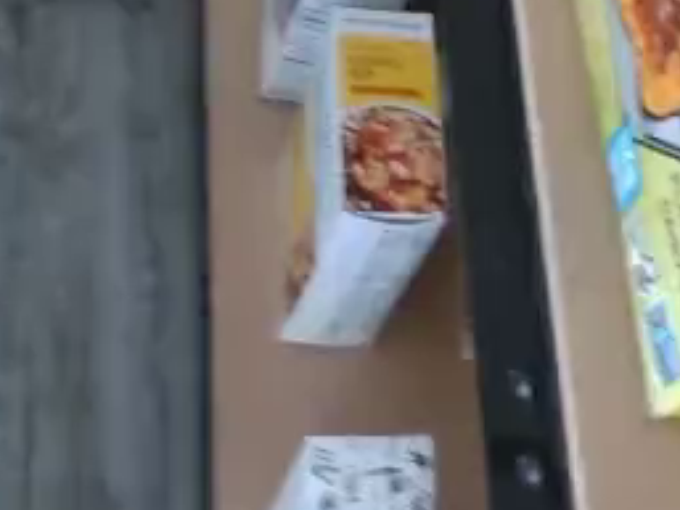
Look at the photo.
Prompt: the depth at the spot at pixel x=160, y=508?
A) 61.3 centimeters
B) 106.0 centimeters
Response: B)

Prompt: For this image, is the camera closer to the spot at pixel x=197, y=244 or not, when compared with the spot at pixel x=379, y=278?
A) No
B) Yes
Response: A)

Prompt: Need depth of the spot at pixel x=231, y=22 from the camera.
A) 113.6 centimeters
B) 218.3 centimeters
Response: A)

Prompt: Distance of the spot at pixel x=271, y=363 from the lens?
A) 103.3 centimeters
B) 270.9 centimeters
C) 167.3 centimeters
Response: A)

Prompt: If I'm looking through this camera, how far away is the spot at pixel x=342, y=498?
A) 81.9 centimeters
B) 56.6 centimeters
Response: A)

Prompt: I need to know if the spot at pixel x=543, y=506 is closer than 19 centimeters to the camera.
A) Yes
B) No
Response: B)

